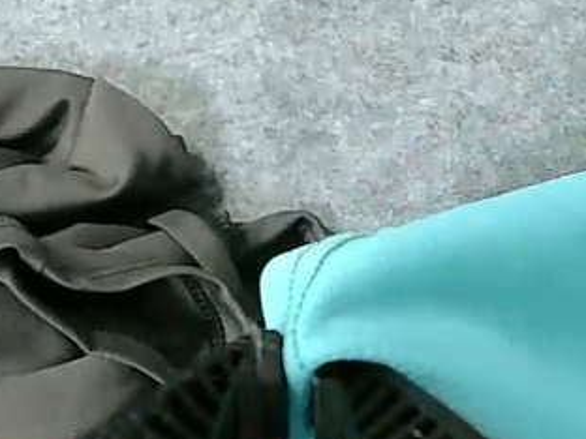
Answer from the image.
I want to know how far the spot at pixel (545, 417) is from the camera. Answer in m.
It's 0.136 metres away.
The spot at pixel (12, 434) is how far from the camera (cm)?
The spot at pixel (12, 434) sits about 24.2 centimetres away.
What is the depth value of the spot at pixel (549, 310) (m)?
That's 0.139 metres.
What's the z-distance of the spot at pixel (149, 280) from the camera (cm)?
I'd estimate 25.0 centimetres.
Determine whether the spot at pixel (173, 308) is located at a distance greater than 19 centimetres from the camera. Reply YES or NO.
YES
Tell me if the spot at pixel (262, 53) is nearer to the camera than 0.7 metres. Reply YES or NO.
YES
